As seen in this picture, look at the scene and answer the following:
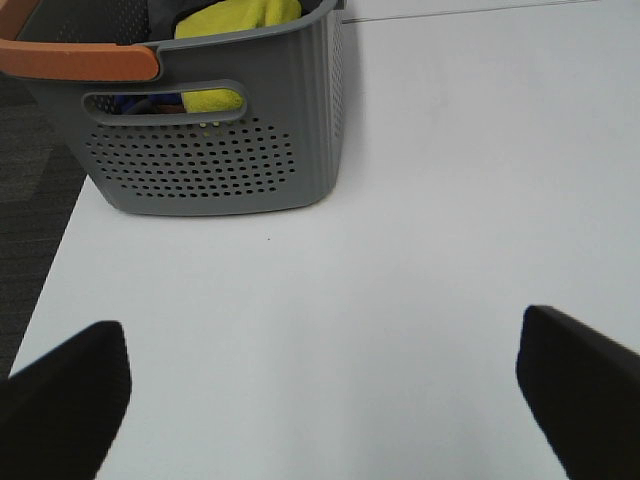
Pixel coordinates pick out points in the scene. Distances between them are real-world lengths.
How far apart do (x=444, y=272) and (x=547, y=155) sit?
0.582ft

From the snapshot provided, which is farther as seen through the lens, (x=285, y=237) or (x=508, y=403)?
(x=285, y=237)

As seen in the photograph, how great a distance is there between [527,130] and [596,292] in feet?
0.63

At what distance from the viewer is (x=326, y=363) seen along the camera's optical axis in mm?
367

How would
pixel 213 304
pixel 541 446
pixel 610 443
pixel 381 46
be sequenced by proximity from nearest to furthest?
1. pixel 610 443
2. pixel 541 446
3. pixel 213 304
4. pixel 381 46

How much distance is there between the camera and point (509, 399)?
341 mm

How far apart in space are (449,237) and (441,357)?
11.2 centimetres

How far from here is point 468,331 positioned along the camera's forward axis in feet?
1.23

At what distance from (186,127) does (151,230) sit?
13.0 centimetres

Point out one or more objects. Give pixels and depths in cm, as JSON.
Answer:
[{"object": "yellow cloth", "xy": [235, 21], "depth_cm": 47.6}, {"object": "grey perforated basket", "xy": [215, 150], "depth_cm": 39.5}]

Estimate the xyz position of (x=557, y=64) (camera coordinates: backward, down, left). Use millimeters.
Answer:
(-579, -179, -278)

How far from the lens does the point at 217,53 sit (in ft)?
1.07

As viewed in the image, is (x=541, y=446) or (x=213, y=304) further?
(x=213, y=304)

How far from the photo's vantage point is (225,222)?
1.515 feet

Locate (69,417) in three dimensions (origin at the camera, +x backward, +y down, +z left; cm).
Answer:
(-9.5, 3.8, 4.8)

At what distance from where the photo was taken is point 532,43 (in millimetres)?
610

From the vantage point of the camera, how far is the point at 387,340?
375 millimetres

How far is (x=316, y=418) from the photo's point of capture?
13.47 inches
